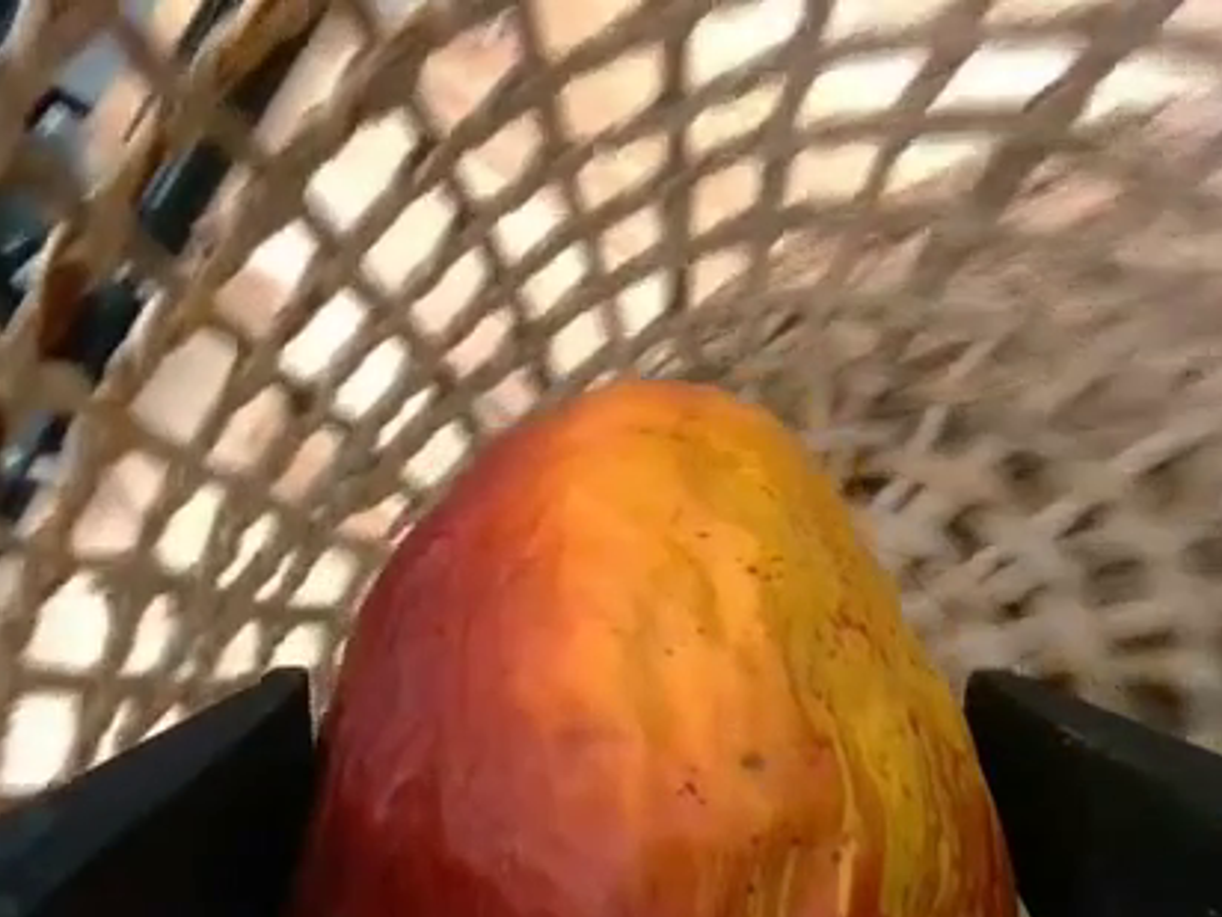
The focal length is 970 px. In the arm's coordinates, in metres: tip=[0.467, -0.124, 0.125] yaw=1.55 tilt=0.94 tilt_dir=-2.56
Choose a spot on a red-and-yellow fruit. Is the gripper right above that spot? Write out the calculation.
Red-and-yellow fruit: pixel (656, 740)
Where the gripper would land: (655, 708)
Gap right in the picture ≈ 0.017 m
Gap up in the picture ≈ -0.010 m
Picture right, in the arm's axes = (cos(yaw), sin(yaw)) = (cos(1.55), sin(1.55)) = (0.021, 1.000)
Picture up, in the arm's axes = (-sin(yaw), cos(yaw)) = (-1.000, 0.021)
Move = gap right * picture right + gap up * picture up = 0.017 * (0.021, 1.000) + (-0.010) * (-1.000, 0.021) = (0.010, 0.017) m
Goal = tip + move = (0.467, -0.124) + (0.010, 0.017) = (0.477, -0.107) m
Distance to move = sqrt(0.010^2 + 0.017^2) = 0.01972 m
Lined up (within 0.02 m)? 0.01972 < 0.02, so yes
